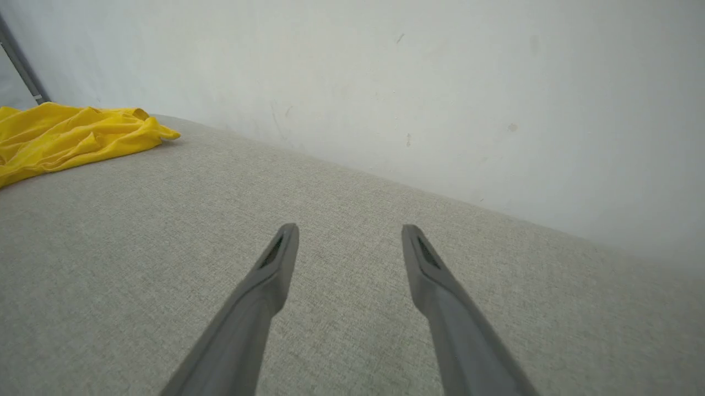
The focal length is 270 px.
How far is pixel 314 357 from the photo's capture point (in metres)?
0.141

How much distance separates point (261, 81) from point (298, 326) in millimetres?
454

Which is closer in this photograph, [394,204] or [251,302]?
[251,302]

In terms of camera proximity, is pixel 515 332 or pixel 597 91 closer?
pixel 515 332

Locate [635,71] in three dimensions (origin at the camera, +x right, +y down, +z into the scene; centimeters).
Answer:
(26.1, -11.7, 23.6)

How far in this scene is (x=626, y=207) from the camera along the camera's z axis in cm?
29.9

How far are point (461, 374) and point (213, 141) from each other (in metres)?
0.407

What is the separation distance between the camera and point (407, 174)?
43.2cm

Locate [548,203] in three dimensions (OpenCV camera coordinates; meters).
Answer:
(0.251, 0.007, 0.342)

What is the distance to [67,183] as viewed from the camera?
268mm

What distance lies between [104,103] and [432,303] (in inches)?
50.10

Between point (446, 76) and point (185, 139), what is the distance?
0.355 metres

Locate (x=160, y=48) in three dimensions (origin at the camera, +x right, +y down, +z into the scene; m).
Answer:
(-0.423, -0.331, 0.585)

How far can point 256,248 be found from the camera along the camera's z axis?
0.202 m

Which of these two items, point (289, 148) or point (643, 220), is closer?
point (643, 220)

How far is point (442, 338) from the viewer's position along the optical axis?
67mm

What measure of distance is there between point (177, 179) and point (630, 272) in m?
0.414

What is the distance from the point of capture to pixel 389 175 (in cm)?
45.2

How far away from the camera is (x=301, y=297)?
0.556 ft

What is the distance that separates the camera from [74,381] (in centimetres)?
12.6

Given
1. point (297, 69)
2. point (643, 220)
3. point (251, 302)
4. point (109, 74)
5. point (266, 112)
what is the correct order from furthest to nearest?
point (109, 74) > point (266, 112) > point (297, 69) > point (643, 220) > point (251, 302)

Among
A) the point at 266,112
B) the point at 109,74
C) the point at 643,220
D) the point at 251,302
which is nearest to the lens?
the point at 251,302

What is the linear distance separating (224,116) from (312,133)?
245 mm
